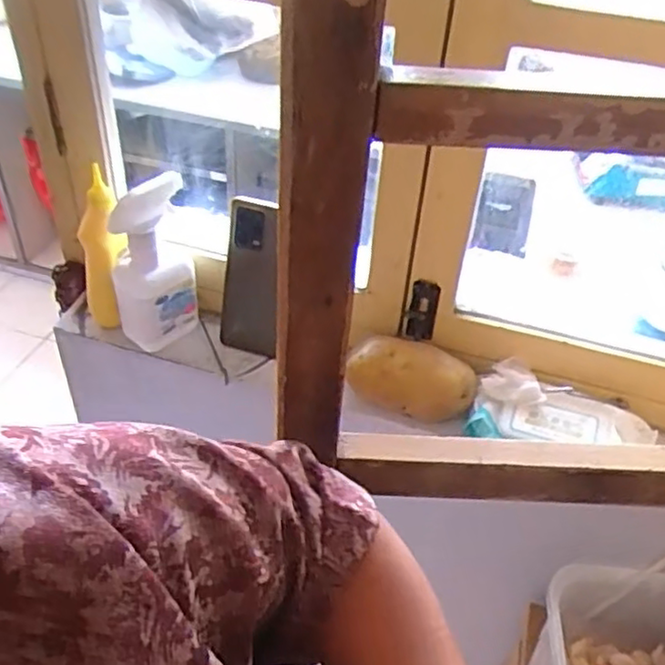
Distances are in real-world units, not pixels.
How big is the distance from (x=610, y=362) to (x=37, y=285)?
2078 mm

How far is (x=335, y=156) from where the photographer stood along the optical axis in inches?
12.53

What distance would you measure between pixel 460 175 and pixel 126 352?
40.6 centimetres

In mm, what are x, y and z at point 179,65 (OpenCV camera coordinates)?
(-428, -745, 1902)

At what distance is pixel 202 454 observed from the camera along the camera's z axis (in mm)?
321

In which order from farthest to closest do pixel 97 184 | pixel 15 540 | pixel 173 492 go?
pixel 97 184
pixel 173 492
pixel 15 540

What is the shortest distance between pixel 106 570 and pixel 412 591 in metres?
0.201

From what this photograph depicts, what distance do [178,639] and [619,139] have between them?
284 mm

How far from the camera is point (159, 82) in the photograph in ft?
6.431

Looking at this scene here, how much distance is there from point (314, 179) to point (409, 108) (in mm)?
54

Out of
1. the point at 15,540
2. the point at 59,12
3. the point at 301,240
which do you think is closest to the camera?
the point at 15,540

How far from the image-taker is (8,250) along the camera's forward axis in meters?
2.447

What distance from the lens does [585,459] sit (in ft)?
1.556

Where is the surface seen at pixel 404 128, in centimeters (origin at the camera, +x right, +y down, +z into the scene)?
(3.3, -9.4, 31.5)

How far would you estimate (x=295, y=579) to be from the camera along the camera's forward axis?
345mm

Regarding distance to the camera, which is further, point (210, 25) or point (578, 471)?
point (210, 25)

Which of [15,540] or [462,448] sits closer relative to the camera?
[15,540]

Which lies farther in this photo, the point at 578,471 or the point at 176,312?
the point at 176,312

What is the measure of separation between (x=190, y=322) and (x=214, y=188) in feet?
0.479

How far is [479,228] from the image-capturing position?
651 millimetres

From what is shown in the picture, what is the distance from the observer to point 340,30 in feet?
0.948

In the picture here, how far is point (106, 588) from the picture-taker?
222mm

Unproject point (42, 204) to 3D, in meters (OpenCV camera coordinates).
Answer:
(-0.962, -0.424, 2.265)
